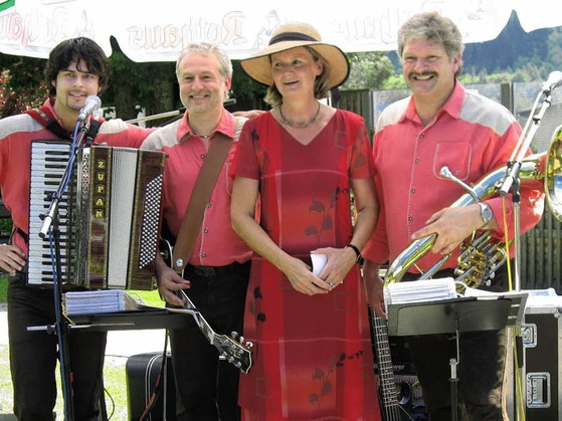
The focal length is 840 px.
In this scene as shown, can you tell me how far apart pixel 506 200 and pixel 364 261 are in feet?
2.79

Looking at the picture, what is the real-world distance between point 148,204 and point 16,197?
69 cm

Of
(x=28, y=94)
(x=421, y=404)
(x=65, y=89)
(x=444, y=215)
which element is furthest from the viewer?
(x=28, y=94)

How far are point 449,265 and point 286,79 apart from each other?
1.10 m

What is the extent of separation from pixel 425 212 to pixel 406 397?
5.19ft

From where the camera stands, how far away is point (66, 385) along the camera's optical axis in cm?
367

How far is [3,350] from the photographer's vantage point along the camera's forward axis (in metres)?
7.43

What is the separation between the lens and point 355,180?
384 centimetres

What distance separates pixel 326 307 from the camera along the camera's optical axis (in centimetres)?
379

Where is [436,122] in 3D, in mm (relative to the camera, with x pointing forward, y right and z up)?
(3729, 690, 392)

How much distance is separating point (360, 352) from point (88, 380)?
138cm

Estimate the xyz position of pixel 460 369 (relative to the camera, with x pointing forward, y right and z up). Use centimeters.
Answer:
(363, 78, -69)

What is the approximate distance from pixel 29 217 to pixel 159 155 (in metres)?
0.67

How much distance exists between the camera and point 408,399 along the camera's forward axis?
16.0 ft

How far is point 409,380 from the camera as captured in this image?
4.85 meters

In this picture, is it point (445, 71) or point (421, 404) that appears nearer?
point (445, 71)

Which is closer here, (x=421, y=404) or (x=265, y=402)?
(x=265, y=402)

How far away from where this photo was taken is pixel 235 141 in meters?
4.09

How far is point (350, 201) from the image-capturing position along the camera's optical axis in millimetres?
3890

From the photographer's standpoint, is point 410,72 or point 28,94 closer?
point 410,72

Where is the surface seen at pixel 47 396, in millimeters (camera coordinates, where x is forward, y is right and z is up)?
(4043, -1128, -900)

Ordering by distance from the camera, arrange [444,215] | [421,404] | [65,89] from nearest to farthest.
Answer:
[444,215] < [65,89] < [421,404]

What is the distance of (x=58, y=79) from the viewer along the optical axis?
411cm
